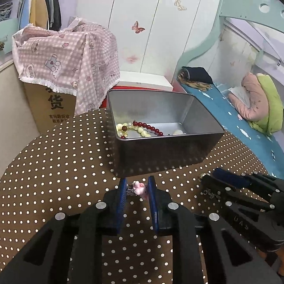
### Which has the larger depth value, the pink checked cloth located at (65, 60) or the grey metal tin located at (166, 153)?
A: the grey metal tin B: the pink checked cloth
B

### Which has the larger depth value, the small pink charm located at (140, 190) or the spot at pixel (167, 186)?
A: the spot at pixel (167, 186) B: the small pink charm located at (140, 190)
A

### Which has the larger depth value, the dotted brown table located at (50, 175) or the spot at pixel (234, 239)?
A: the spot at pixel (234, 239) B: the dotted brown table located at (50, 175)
B

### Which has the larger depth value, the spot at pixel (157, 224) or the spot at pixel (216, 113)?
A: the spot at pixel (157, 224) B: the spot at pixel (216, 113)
B

